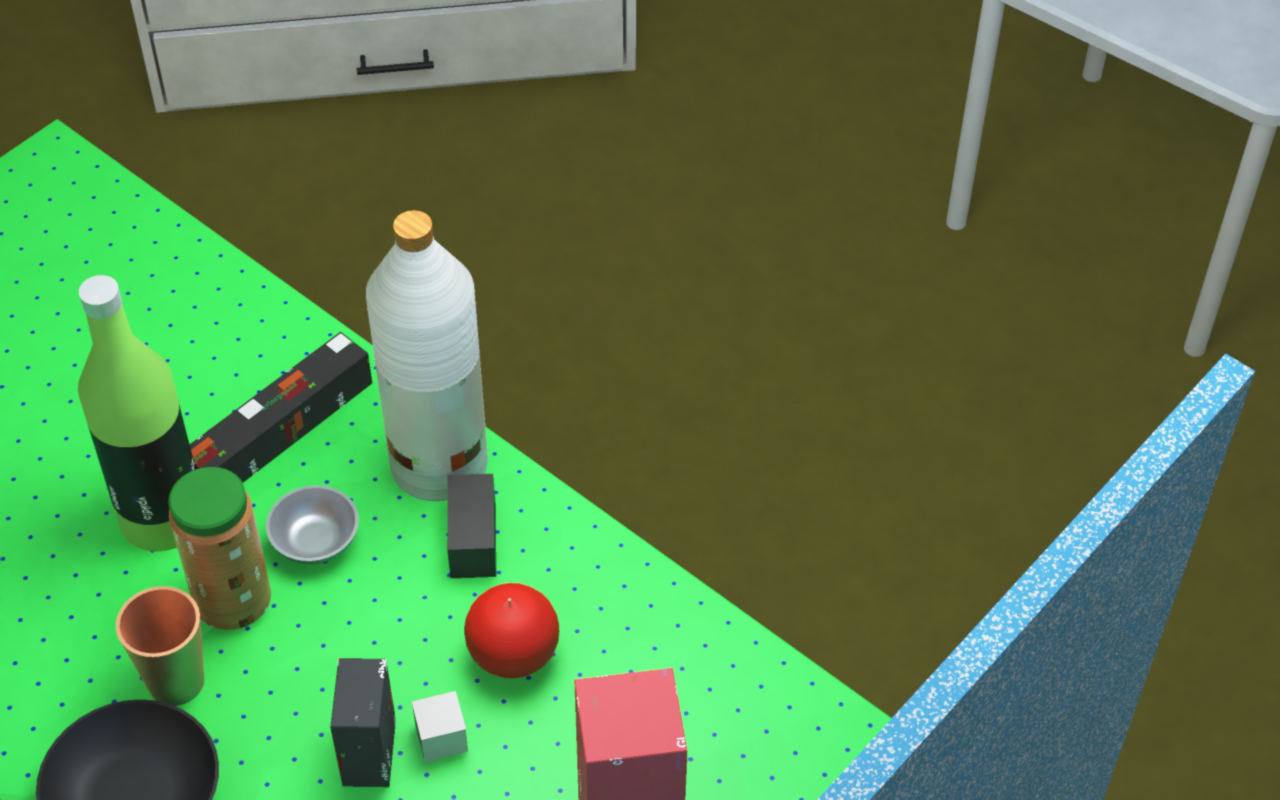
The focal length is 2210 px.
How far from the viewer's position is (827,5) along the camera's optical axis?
11.206 feet

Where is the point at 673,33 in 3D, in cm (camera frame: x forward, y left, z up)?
(337.5, -5.1, 55.9)

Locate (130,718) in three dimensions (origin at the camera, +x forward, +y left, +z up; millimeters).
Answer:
(1796, 414, -259)

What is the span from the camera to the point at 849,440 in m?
2.89

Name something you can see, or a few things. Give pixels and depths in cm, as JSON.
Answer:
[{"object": "cube", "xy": [440, 726], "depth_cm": 177.2}, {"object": "cup", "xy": [160, 633], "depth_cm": 182.1}]

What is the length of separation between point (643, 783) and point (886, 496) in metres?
1.27

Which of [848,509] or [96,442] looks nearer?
[96,442]

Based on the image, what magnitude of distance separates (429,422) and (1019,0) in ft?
3.99

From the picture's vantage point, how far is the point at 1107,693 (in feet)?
4.82

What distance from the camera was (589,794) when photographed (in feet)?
5.31

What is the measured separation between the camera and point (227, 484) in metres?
1.78

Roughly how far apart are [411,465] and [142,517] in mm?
232

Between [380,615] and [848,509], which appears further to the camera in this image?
[848,509]

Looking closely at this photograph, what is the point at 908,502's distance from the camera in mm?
2831

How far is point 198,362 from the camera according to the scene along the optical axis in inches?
80.74

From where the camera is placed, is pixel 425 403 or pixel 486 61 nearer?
pixel 425 403

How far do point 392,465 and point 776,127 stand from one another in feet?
4.73

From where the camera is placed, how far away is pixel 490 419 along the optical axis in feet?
9.55
